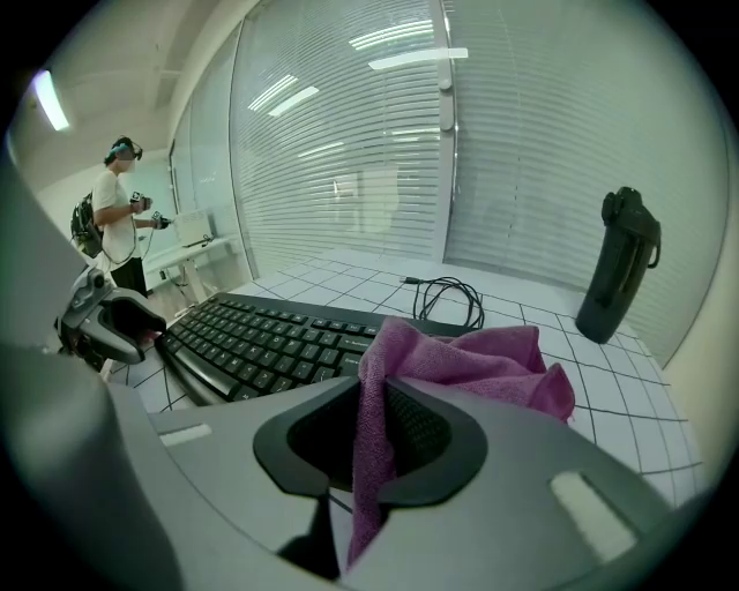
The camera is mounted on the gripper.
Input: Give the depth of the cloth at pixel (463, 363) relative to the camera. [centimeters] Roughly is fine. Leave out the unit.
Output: 10
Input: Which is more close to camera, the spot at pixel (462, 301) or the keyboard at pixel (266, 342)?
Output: keyboard at pixel (266, 342)
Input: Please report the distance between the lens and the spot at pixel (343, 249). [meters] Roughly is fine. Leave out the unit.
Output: 0.55
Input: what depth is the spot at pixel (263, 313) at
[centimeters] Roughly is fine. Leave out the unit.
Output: 20
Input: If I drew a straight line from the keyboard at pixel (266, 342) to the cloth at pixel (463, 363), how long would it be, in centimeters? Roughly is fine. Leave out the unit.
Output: 17
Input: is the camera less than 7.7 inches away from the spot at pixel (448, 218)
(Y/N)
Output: N
